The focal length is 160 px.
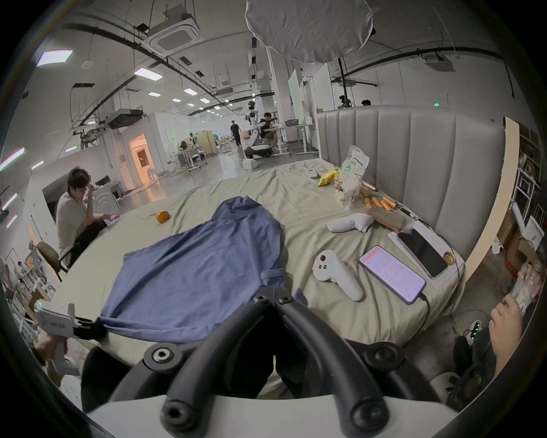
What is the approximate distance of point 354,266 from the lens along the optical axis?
0.328 m

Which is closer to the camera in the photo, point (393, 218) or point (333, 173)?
point (393, 218)

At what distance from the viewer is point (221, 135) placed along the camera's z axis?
20.016 feet

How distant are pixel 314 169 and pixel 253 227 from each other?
1.962 feet

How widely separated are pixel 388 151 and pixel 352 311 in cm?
54.6

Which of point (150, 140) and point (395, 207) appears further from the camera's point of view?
point (150, 140)

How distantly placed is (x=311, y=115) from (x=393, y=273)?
3943 millimetres

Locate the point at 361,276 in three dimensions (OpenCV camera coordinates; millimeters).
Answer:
(188, 124, 301)

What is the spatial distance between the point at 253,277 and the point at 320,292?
15.2 cm

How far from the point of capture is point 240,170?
338.6cm

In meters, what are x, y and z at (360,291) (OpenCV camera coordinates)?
(0.165, 0.137, 0.260)

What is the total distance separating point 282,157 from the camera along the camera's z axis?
366.8 cm

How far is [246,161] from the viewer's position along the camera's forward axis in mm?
3236

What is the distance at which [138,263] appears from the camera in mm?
449

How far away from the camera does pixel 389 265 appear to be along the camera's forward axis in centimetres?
29.6

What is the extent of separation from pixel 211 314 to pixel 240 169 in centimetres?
352.1

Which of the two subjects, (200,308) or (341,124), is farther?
(341,124)

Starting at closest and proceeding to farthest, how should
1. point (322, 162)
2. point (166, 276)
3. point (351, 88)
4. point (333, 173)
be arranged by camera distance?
1. point (166, 276)
2. point (333, 173)
3. point (322, 162)
4. point (351, 88)

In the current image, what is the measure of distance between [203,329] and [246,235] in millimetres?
290

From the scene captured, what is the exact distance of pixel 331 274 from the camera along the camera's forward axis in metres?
0.298

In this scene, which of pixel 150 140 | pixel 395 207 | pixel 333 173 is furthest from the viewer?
pixel 150 140

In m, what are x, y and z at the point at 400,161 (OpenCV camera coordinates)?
(0.433, -0.196, 0.416)

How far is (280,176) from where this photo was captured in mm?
927
